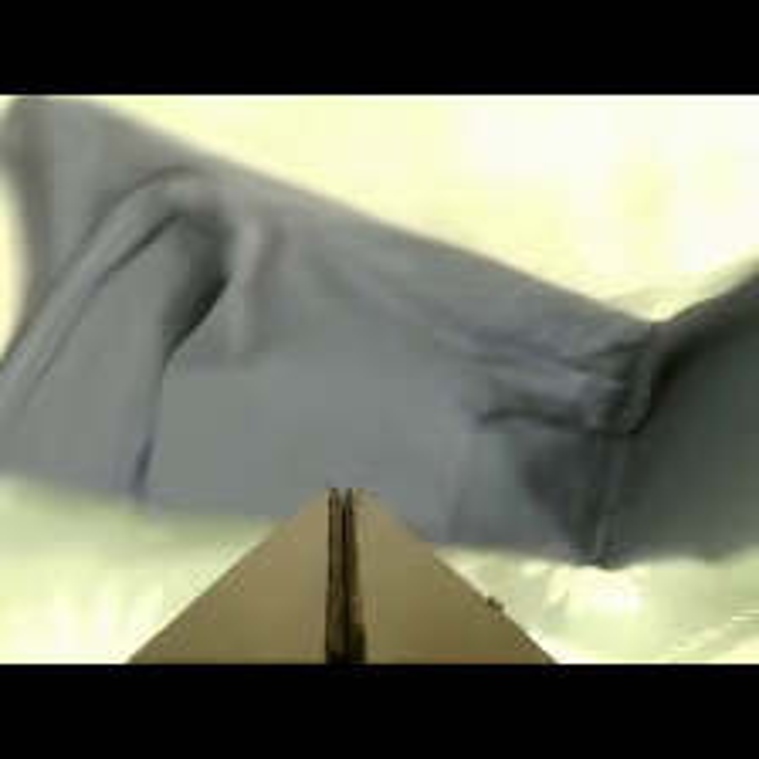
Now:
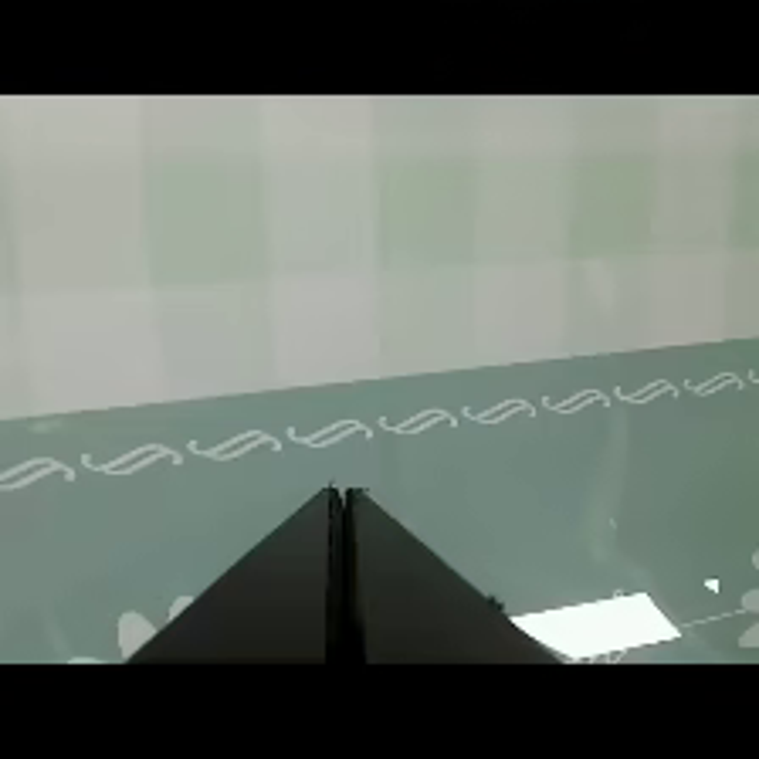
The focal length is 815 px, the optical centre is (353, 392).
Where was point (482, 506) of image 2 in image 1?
[283, 501]
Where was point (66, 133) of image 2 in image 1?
out of view
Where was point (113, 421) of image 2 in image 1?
out of view
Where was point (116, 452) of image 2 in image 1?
out of view
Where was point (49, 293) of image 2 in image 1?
out of view
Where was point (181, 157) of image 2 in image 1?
out of view
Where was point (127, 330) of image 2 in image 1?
out of view
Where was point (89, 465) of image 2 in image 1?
out of view
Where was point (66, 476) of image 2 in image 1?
out of view
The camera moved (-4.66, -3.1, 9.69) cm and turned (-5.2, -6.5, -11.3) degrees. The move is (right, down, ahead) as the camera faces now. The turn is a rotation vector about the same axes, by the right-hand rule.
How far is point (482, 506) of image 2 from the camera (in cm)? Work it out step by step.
Same point in image 1: (283, 501)
Lens distortion: small
Corrected for the turn = (283, 501) rotated by (5.2, 6.5, 11.3) degrees = (363, 420)
Parallax in x = 363 - 482 = -119 px
Pixels from centre = 363 - 353 = 10 px
Depth = (focal length * move right - pixels from centre * move ahead) / parallax = (815 * (-4.66) - 10 * 9.69) / (-119) = (-3797.9 - 96.9) / (-119) = -3894.8 / (-119) = 32.7 cm
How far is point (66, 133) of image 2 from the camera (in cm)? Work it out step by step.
Same point in image 1: out of view, so can't triangulate
Depth by eye ≈ 25.1 cm
